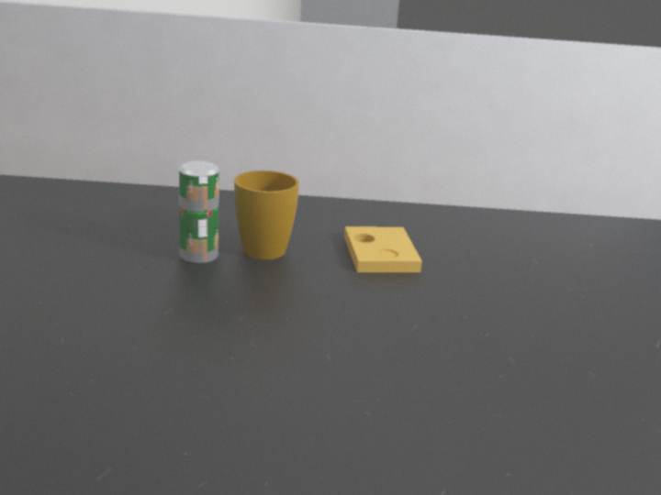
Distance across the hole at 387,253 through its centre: 3.3cm
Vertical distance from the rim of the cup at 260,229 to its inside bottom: 10.2cm
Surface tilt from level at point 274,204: 86°
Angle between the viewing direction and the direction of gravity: 66°
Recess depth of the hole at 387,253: 0.3cm
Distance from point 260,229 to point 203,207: 8.5cm
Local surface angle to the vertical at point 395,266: 1°
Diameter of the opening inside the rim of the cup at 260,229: 8.2cm
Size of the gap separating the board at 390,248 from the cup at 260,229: 8.9cm
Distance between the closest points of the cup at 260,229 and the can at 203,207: 2.4cm
